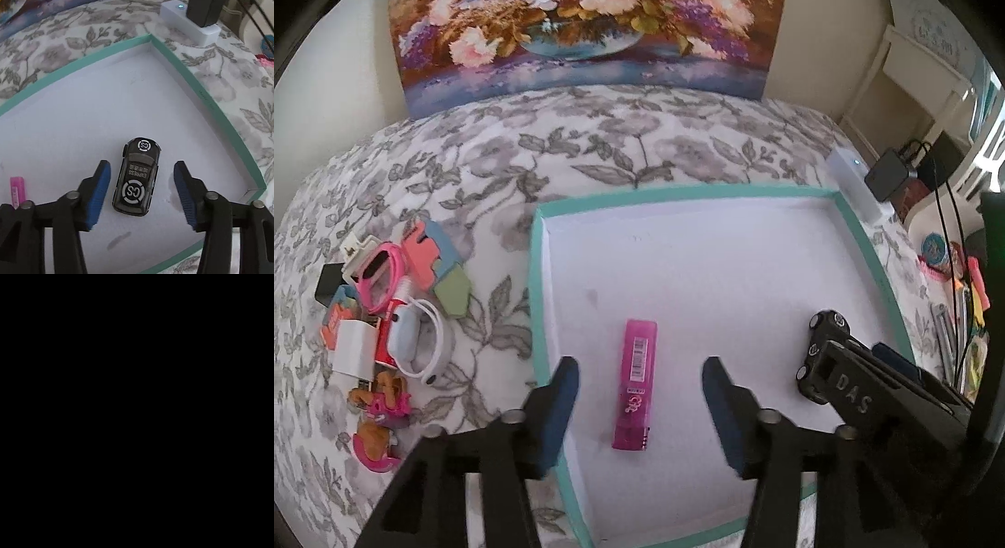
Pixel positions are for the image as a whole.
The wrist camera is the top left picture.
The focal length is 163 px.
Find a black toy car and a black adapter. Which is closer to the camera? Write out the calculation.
Black toy car: pixel (137, 177), depth ≈ 12.5 cm
Black adapter: pixel (205, 5), depth ≈ 17.6 cm
Depths: 12.5 < 17.6
Answer: black toy car
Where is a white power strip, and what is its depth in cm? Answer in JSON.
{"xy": [189, 28], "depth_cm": 22.8}
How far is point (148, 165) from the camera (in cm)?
13.2
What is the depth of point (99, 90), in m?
0.192
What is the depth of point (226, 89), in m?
0.198
